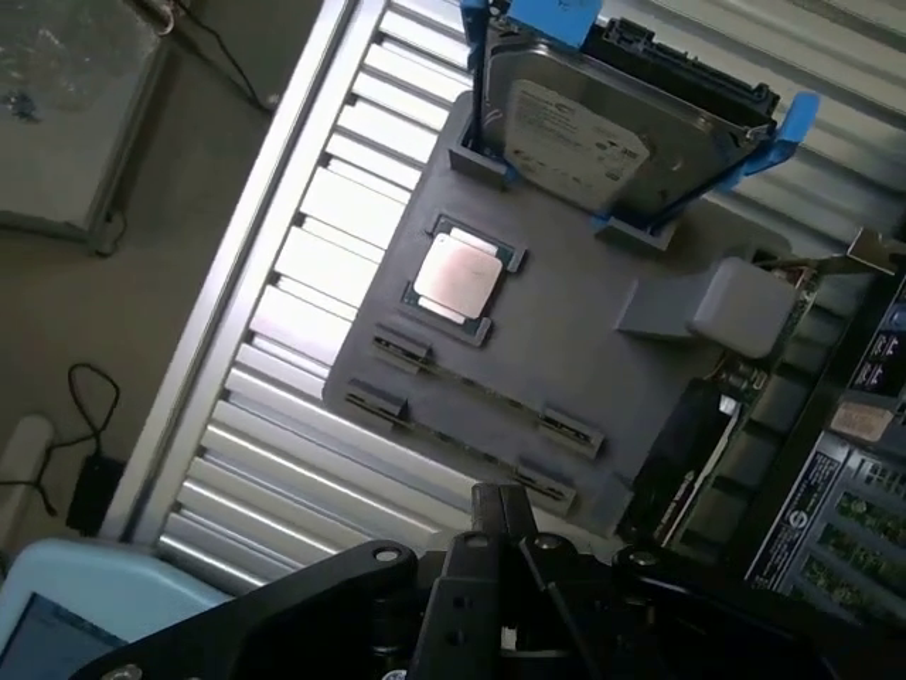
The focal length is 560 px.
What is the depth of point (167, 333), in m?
1.22
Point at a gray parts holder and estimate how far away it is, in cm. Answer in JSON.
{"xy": [530, 393], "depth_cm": 33.4}
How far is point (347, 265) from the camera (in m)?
0.35
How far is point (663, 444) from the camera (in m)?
0.29
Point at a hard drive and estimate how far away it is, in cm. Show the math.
Position in the image: (620, 123)
Edge pixels: (485, 57), (730, 173)
Size in pixels = √((730 - 485)² + (173 - 57)²) = 271 px
True size ≈ 10.1 cm
Distance = focal length · true size / size in pixels = 560 · 10.1 / 271 = 20.9 cm
